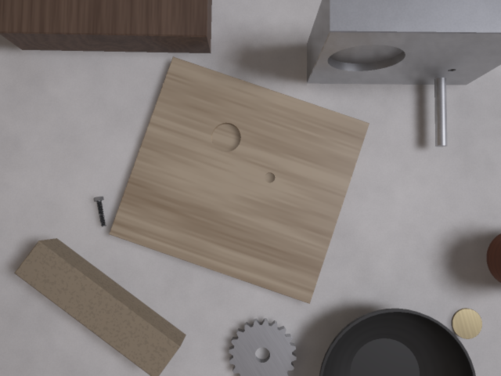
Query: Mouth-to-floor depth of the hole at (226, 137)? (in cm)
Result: 0.4
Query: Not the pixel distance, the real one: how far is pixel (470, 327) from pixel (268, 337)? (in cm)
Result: 14.2
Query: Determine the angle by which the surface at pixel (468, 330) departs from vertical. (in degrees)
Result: 90
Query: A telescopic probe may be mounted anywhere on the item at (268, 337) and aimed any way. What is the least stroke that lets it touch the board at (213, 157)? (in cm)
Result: 2.0
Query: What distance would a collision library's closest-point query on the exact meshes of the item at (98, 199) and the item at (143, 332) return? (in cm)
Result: 2.5
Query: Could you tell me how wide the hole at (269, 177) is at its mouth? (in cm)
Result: 0.7
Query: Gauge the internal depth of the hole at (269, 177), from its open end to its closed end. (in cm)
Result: 0.3
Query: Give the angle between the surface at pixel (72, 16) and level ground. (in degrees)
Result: 0
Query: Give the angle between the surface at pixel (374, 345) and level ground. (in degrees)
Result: 0
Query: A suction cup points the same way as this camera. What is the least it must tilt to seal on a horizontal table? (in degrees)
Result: 3
